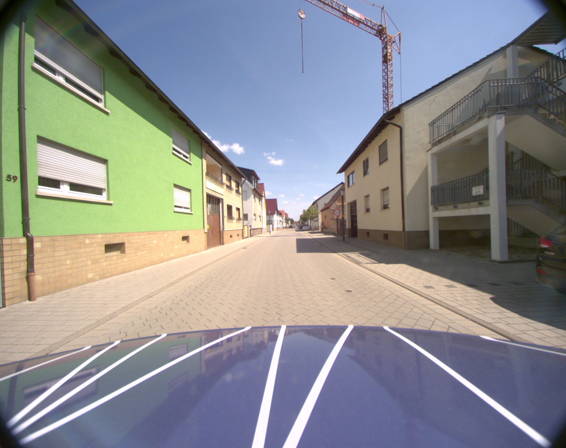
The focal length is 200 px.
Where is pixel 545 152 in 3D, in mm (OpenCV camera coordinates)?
(9480, -2659, 7218)

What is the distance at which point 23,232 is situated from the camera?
4.23m

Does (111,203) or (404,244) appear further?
(404,244)

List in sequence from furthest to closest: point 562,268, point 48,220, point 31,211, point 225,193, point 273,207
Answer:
point 273,207, point 225,193, point 48,220, point 31,211, point 562,268

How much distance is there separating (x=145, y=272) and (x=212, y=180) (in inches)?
420

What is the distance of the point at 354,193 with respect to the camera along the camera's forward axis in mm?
18530

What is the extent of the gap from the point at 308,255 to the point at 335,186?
38220 millimetres

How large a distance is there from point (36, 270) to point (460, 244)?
15.1 metres

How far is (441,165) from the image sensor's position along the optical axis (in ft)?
31.8

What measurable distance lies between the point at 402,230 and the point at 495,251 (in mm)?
4069

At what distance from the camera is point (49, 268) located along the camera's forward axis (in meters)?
4.70

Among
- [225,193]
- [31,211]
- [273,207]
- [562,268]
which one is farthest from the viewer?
[273,207]

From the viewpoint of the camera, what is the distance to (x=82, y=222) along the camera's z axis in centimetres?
554

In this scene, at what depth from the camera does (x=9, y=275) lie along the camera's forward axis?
4.03 m

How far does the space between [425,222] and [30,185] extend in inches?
542

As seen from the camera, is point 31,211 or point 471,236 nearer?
point 31,211

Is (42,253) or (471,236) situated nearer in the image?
(42,253)

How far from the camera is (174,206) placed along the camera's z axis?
396 inches

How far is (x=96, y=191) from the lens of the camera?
6.05 metres

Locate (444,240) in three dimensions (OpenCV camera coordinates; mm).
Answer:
(7911, 687, 9793)

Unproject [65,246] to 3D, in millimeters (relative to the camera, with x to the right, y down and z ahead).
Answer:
(-5564, 524, 5056)

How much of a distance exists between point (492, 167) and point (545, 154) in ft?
9.71

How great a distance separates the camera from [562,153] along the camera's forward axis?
691 cm
